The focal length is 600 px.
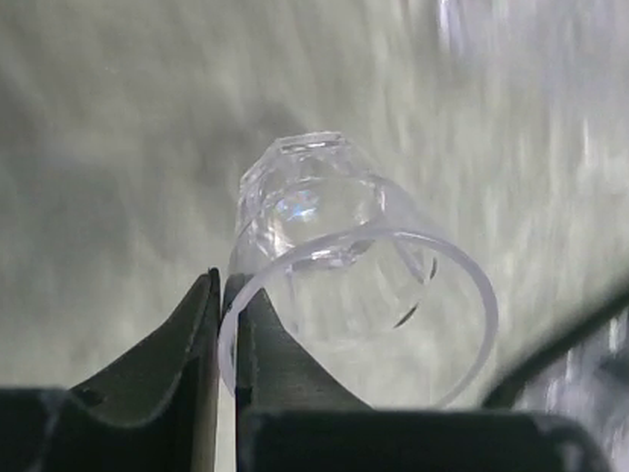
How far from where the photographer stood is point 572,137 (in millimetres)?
339

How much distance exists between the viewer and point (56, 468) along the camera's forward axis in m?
0.04

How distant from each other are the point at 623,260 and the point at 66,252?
1.494 ft

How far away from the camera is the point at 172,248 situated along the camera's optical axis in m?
0.20

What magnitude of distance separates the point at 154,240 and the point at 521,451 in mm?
178

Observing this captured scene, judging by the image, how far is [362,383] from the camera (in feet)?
1.11

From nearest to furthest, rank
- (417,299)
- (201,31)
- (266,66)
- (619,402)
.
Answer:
(201,31), (266,66), (417,299), (619,402)

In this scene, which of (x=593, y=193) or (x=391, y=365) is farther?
(x=593, y=193)

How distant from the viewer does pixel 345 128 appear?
22.6 centimetres

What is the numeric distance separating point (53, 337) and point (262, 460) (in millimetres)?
184

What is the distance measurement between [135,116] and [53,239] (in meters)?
0.04

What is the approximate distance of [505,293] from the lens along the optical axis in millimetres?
393

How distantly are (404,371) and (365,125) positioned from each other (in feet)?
0.59

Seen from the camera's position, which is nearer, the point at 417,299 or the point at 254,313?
the point at 254,313

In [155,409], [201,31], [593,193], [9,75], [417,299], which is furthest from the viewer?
[593,193]

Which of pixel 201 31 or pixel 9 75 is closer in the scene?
pixel 9 75

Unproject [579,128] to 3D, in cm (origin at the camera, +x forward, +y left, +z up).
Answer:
(33.8, -14.5, 5.9)

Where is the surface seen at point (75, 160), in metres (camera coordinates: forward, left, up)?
(0.165, 0.069, 0.022)

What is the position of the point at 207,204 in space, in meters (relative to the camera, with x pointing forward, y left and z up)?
(0.204, 0.037, 0.011)

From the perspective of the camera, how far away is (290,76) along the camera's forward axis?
198mm

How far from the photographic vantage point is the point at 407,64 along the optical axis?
22.9 centimetres

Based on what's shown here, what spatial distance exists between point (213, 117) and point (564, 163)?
237 mm

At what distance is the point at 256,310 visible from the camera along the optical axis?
11.7cm
